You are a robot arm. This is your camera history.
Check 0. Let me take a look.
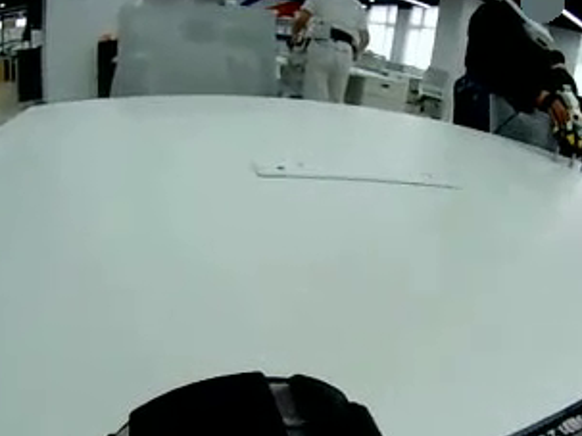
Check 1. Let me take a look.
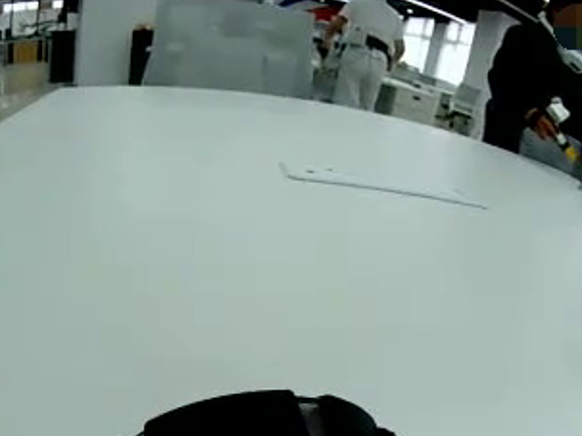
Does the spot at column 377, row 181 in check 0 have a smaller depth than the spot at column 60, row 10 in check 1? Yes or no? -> Yes.
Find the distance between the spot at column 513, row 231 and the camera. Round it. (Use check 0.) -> 46 cm.
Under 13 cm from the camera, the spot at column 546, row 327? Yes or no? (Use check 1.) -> No.
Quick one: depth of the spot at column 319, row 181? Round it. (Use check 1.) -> 49 cm.
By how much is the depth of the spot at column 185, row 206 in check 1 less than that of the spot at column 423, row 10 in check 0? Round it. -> 560 cm.
